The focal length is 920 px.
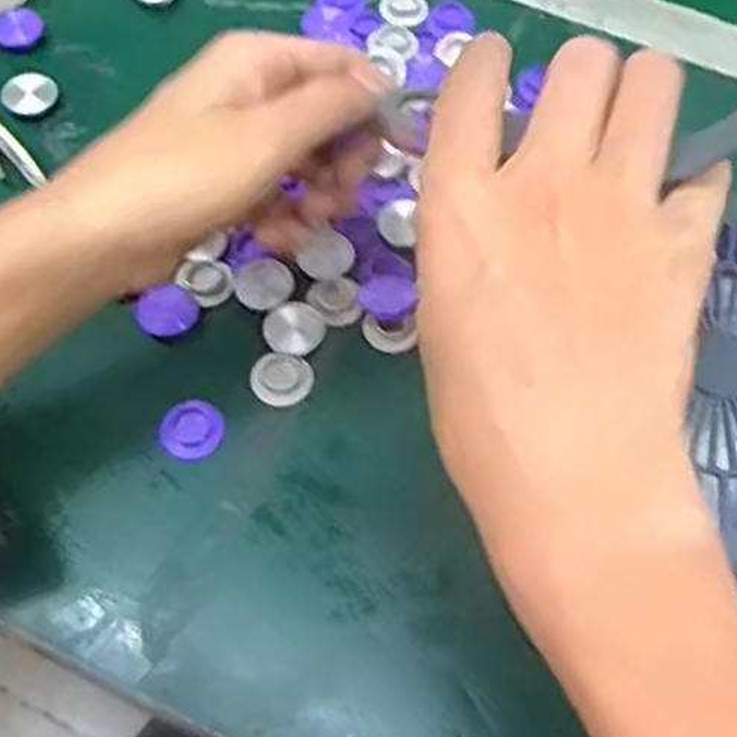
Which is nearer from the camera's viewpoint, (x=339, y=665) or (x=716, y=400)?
(x=716, y=400)

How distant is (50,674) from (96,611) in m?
0.748

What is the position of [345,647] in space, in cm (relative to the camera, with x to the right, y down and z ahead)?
(-0.8, 10.5, 34.7)

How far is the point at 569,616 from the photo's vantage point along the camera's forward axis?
0.723ft

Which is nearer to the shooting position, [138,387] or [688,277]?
[688,277]

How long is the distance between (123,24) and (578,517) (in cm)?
39.6

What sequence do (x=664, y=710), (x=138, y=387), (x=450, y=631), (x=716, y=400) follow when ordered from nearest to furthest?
(x=664, y=710) < (x=716, y=400) < (x=450, y=631) < (x=138, y=387)

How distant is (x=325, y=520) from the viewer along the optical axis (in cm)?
36.8

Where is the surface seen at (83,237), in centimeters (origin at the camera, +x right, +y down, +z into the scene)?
(-9.0, -4.2, 29.5)

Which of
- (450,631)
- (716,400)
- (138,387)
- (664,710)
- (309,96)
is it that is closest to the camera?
(664,710)

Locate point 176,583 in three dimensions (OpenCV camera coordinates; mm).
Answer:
(-74, 83, 360)

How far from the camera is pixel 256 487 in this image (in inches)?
14.77

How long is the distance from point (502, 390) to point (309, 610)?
0.540ft

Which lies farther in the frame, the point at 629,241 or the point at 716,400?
the point at 716,400

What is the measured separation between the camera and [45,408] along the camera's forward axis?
38.1cm

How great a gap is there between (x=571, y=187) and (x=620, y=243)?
1.9 centimetres

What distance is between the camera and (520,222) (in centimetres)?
22.7

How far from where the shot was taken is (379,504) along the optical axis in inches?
14.48

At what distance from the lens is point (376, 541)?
1.189 ft

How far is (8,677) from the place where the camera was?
1.044 m

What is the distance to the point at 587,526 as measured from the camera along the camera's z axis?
0.720 ft

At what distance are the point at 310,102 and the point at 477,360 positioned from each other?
127 mm

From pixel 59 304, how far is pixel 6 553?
10.9 cm
